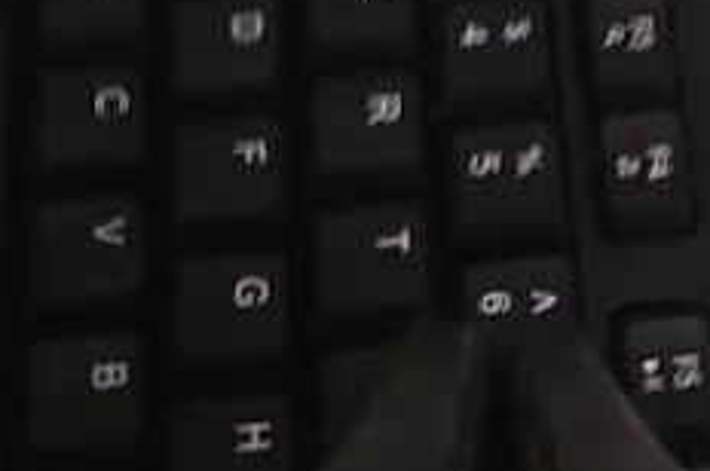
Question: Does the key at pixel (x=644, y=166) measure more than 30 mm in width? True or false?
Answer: false

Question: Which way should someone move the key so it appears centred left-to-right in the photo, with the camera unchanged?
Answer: left

